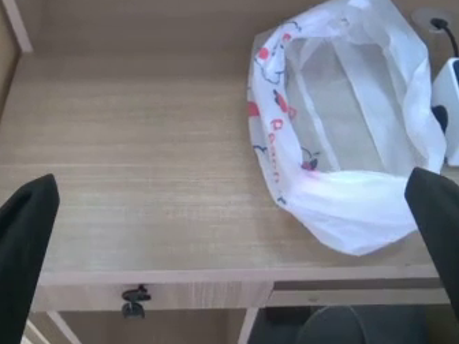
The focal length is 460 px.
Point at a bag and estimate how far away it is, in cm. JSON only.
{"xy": [339, 116], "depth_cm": 55.4}
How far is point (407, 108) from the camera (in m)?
0.51
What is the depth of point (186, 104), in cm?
56.8
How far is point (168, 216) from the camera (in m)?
0.48
